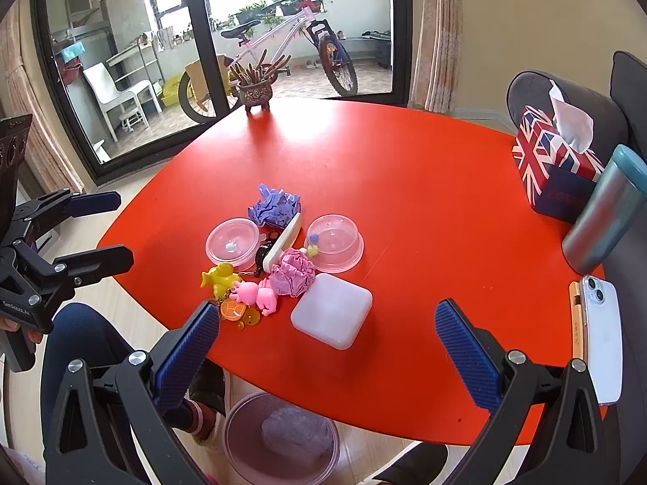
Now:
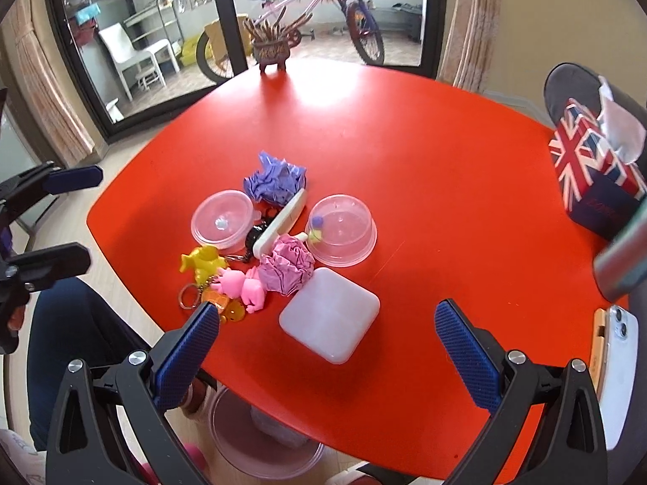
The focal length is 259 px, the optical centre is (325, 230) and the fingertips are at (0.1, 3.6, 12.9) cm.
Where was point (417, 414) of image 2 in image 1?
[415, 385]
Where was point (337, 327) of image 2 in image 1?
[339, 319]
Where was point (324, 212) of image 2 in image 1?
[318, 230]
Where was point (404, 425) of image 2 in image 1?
[404, 396]
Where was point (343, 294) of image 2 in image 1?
[341, 292]
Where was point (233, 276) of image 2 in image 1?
[248, 286]
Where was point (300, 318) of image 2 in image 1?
[308, 314]
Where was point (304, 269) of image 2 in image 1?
[308, 274]
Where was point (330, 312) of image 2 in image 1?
[332, 307]
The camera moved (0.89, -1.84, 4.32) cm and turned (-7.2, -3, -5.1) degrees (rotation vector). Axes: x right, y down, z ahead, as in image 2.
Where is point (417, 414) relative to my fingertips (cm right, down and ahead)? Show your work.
In image 1: (415, 385)
Lens distortion: too large to triangulate
Depth by eye ≈ 13.5 cm
Right of the camera ≈ 6.3 cm
Down from the camera ≈ 12.5 cm
From the fingertips = (right, down, depth) - fingertips = (6.3, 12.5, 13.5) - (0.1, 3.6, 12.9) = (6.2, 8.9, 0.6) cm
Is that point where the fingertips would close? no
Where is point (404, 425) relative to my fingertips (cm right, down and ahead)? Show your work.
In image 1: (404, 396)
Lens distortion: too large to triangulate
Depth by eye ≈ 13.1 cm
Right of the camera ≈ 5.3 cm
Down from the camera ≈ 13.0 cm
From the fingertips = (right, down, depth) - fingertips = (5.3, 13.0, 13.1) - (0.1, 3.6, 12.9) = (5.2, 9.4, 0.2) cm
Is that point where the fingertips would close? no
